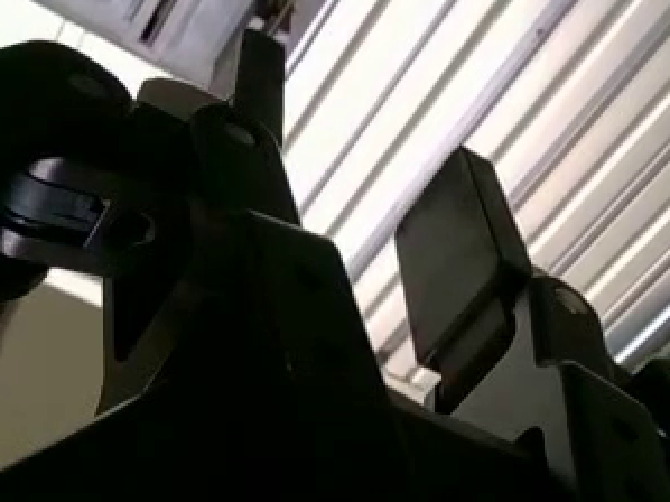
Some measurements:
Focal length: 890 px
Depth estimate for the point at <473, 344>, please. Use mm.

125 millimetres

Figure out the depth difference between the point at <95, 34> and the closer point at <236, 254>
Use mm.

242 millimetres

State how much farther from the camera the point at <406, 66> is than the point at <135, 101>. Use mm.

236 millimetres

Please report the distance between the lens and the point at <108, 196>. Use mm.

104 millimetres

Give an estimate of the distance between the point at <489, 326> and the point at <236, 254>. Use mm.

44 millimetres

the point at <489, 326> further than 200 millimetres from cam

No

If you measured straight from the point at <135, 101> to the point at <95, 34> with a ruler, what would you get (mm)?

241 millimetres

